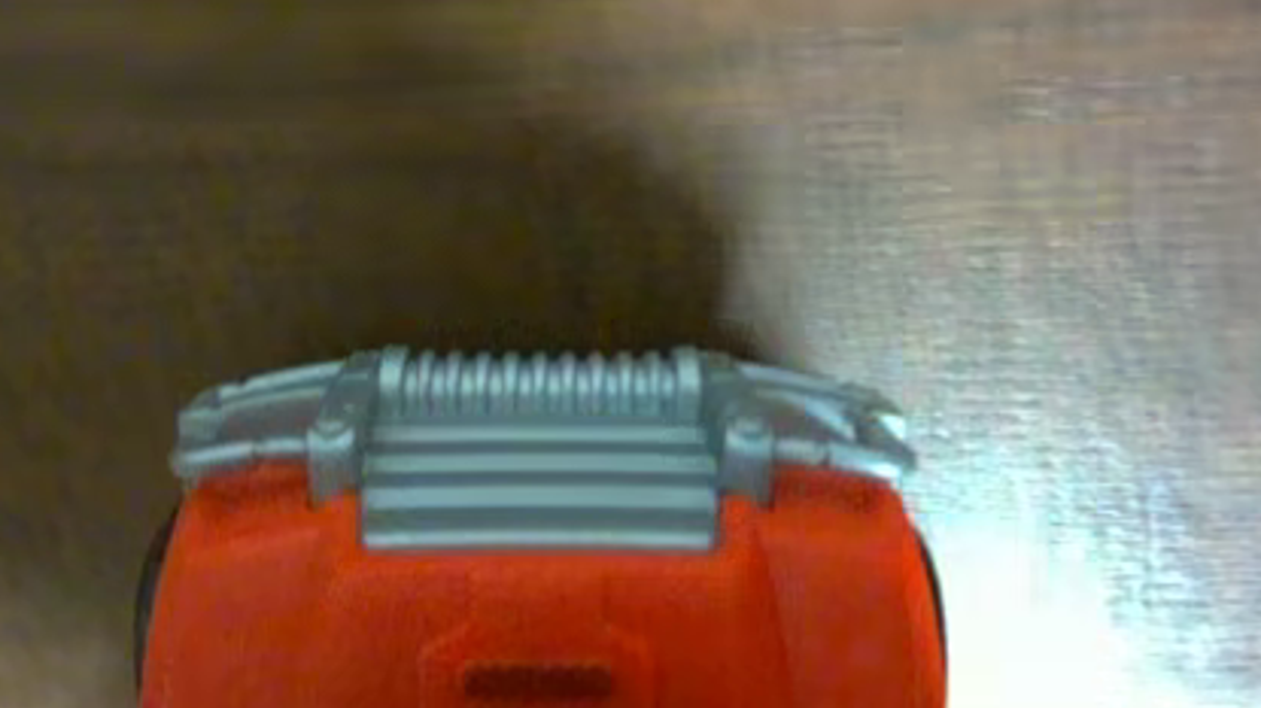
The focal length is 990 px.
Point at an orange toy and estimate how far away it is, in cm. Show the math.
Position in the image: (423, 670)
Edge pixels: (144, 686), (943, 686)
Size in pixels = 943 − 144 = 799 px
Actual size ≈ 5.7 cm
Depth = focal length × actual size / size in pixels = 990 × 5.7 / 799 = 7.1 cm
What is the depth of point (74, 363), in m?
0.098
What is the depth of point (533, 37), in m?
0.086
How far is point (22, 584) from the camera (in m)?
0.107
